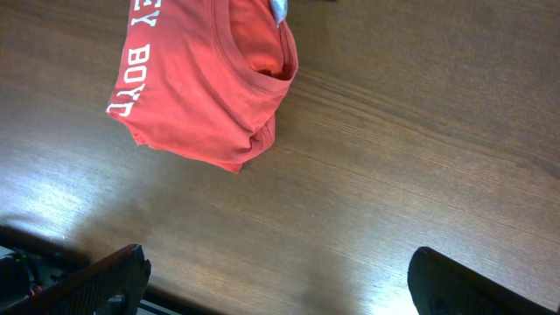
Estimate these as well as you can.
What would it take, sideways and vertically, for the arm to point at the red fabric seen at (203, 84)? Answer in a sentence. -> Getting the TCP in line with the red fabric seen at (203, 84) takes 8.5 centimeters left and 1.3 centimeters up.
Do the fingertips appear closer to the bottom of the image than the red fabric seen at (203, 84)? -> Yes.
